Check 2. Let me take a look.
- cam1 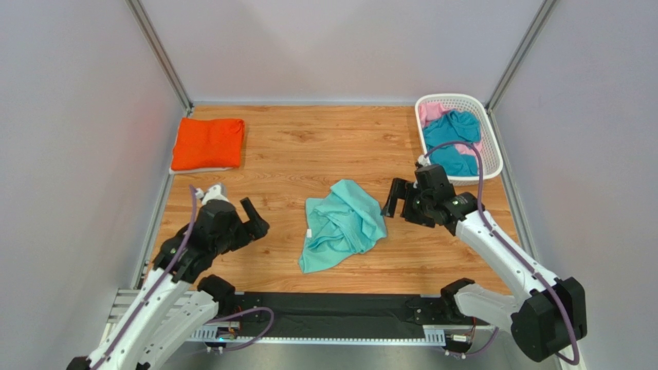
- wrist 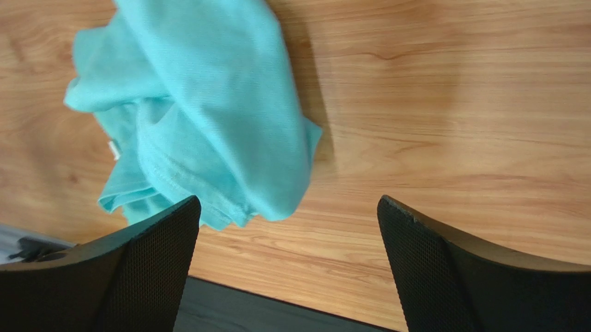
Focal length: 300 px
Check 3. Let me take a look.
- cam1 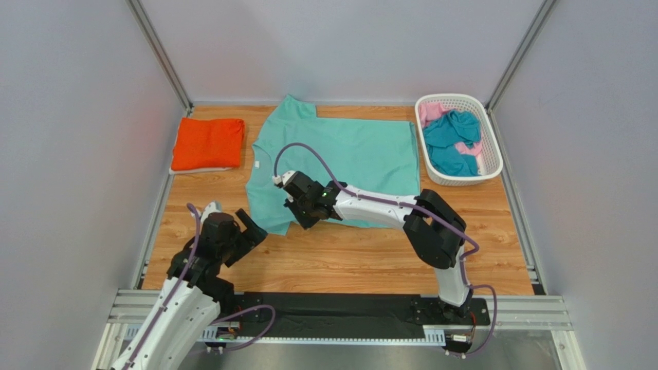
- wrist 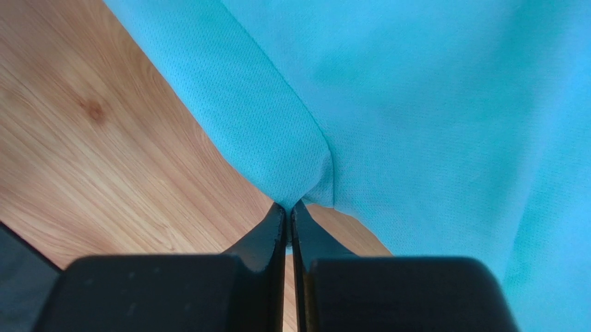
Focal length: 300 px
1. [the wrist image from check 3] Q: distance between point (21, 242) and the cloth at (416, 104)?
11.0 inches
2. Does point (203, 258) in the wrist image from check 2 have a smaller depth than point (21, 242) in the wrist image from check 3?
nope
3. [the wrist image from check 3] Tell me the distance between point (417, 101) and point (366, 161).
1.6 inches
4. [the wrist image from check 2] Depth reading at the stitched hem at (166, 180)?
9.1 inches
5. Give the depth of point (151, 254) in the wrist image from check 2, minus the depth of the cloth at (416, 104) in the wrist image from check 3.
-2.3 inches
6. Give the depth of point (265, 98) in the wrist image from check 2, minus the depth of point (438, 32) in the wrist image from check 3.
2.7 inches
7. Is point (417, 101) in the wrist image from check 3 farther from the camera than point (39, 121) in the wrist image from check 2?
nope
